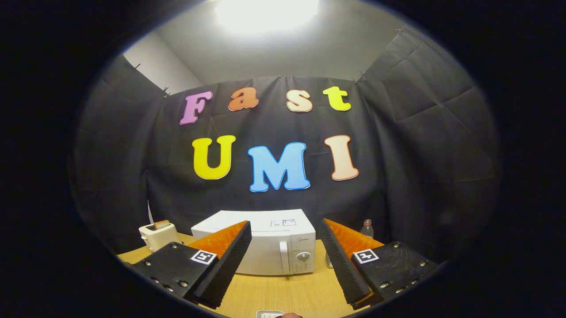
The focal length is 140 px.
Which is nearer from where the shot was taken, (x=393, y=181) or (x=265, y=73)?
(x=393, y=181)

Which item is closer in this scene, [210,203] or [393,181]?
[393,181]

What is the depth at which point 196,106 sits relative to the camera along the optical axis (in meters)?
0.86

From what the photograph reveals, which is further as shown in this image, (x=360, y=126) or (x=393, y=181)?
(x=360, y=126)

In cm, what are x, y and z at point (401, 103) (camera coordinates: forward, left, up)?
(54.9, -65.0, 40.1)

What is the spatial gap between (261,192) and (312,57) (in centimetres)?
207.2

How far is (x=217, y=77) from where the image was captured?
178.8cm

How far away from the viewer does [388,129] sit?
27.14 inches

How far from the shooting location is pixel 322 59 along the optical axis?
1462mm

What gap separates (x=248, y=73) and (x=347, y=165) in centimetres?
213.8

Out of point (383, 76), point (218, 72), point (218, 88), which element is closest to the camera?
point (383, 76)

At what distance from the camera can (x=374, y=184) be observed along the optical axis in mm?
712

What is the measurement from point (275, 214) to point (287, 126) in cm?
59.3

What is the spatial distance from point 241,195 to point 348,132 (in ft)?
2.57

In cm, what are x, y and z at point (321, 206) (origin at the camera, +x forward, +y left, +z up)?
(75.0, -19.1, -26.6)

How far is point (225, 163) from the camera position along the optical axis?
0.82 metres

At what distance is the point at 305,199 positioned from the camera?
0.78m

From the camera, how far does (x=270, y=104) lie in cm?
89.5

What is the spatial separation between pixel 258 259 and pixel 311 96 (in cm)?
108.5

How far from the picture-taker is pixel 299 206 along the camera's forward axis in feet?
2.54

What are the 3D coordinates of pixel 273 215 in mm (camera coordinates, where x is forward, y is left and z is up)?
(519, 49, -223)

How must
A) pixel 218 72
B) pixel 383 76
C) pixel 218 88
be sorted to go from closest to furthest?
1. pixel 383 76
2. pixel 218 88
3. pixel 218 72

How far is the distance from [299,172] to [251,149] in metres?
0.32
